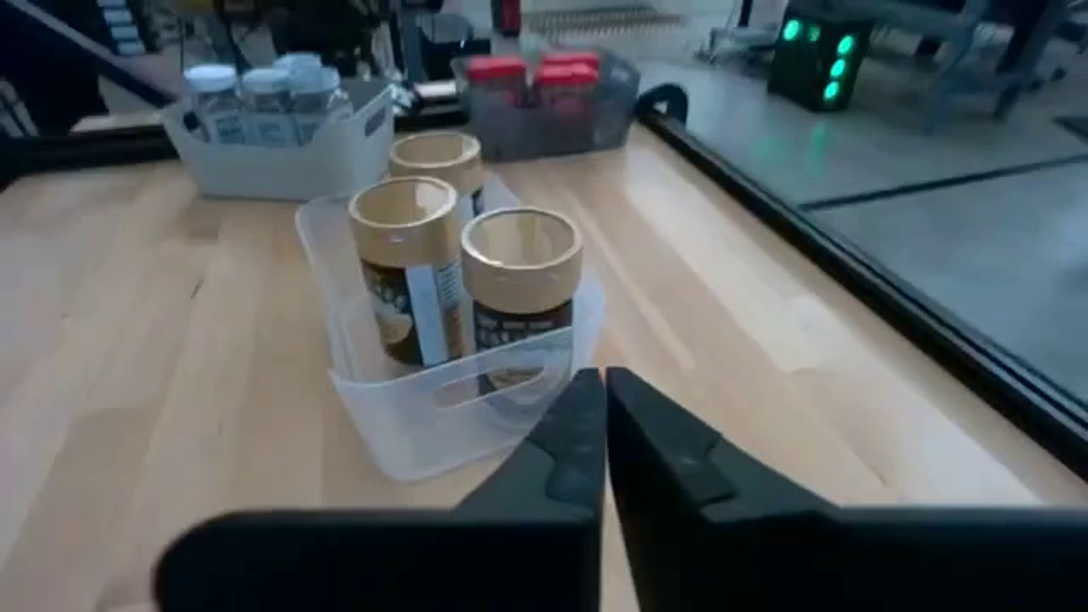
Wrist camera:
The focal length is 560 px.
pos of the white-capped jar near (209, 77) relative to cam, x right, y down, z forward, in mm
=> (-315, -218, 516)
